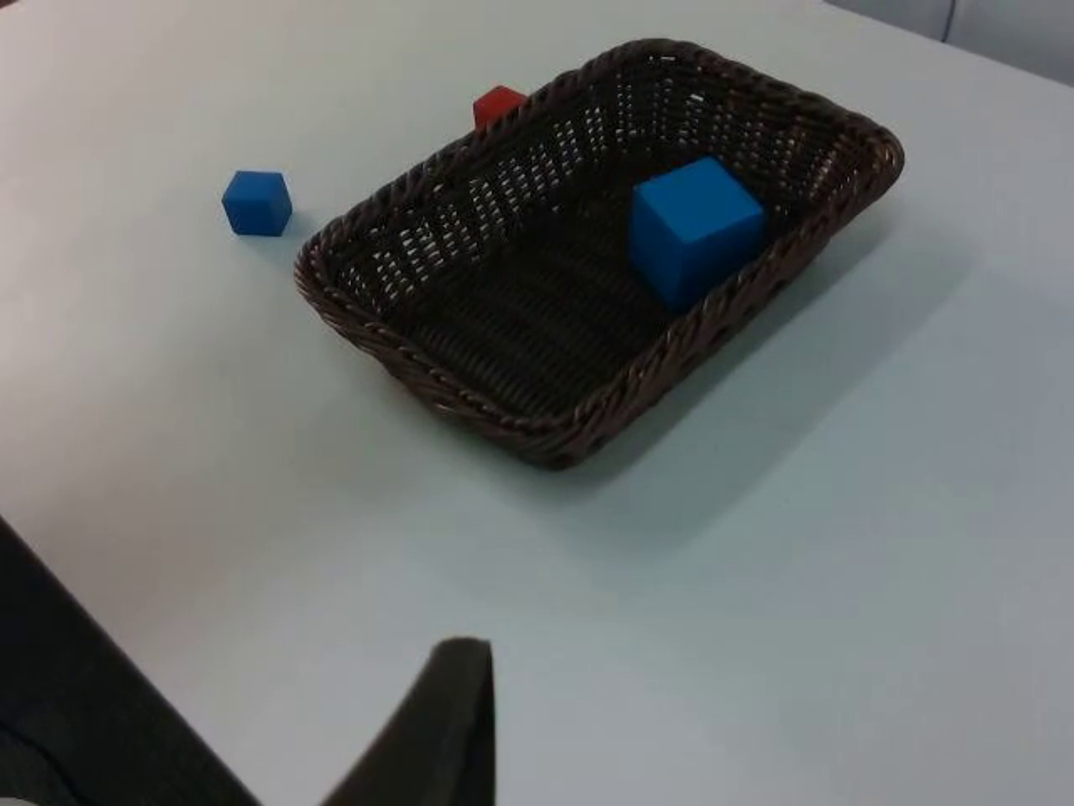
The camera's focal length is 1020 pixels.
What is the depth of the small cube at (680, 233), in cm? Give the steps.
Real size: about 6.9 cm
Opposite edges: (638, 267), (740, 186)
Size in pixels = sqrt((740 - 638)^2 + (267 - 186)^2) = 130 px
Distance = focal length * real size / size in pixels = 1020 * 6.9 / 130 = 54.1 cm
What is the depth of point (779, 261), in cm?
49.5
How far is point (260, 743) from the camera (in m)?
0.410
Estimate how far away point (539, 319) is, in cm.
55.6
